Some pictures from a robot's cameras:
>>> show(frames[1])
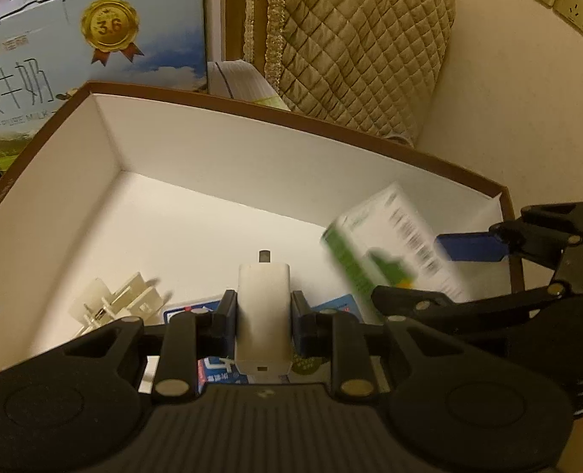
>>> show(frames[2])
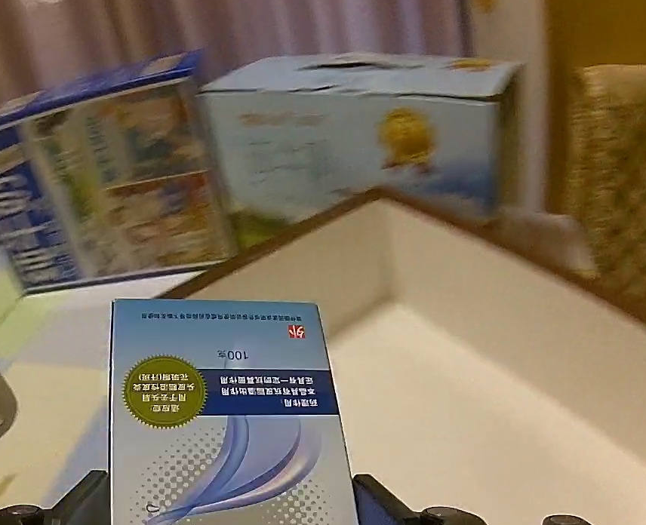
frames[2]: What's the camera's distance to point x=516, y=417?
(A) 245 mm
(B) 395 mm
(B)
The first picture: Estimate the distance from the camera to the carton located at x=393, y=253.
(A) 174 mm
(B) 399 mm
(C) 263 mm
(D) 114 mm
(A)
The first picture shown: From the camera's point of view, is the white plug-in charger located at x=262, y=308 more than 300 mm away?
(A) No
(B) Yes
(A)
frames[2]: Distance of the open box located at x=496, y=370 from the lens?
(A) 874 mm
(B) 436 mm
(B)
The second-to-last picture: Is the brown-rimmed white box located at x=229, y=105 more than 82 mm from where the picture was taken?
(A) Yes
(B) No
(A)
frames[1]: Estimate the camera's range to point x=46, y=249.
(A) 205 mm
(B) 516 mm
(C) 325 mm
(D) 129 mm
(A)
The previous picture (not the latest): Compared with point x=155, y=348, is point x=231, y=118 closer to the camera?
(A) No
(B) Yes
(A)
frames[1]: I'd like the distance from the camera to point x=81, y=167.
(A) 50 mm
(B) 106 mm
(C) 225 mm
(C)
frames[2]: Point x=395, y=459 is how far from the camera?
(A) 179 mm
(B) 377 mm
(B)
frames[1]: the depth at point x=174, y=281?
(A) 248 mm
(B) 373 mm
(A)
